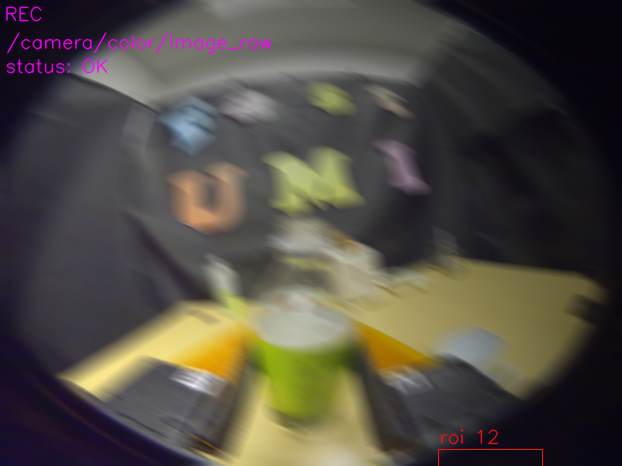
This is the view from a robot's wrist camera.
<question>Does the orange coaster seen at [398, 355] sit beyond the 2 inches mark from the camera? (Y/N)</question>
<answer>Y</answer>
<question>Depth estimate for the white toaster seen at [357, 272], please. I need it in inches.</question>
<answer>21.1</answer>
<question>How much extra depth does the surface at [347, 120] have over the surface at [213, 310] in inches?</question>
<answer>12.3</answer>
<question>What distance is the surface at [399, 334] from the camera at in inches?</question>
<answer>12.3</answer>
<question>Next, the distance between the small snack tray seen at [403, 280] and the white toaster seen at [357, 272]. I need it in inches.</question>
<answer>8.3</answer>
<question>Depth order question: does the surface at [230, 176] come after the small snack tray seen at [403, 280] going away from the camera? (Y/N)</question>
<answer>Y</answer>
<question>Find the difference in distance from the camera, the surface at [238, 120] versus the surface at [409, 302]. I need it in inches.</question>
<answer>16.8</answer>
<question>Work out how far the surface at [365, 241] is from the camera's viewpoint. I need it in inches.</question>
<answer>34.4</answer>
